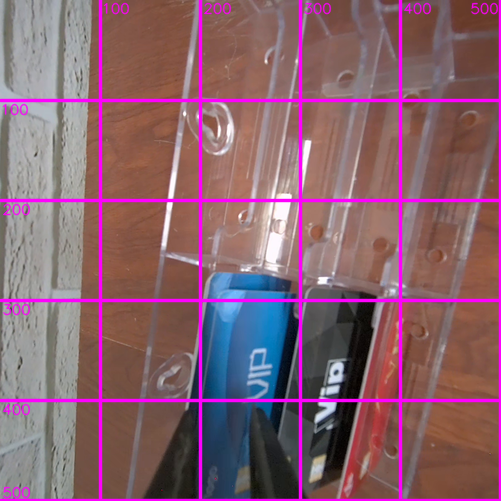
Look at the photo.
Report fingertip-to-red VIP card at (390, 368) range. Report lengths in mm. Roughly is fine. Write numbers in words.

ninety-nine millimetres

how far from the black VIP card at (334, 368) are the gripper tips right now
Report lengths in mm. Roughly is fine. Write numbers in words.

forty-eight millimetres

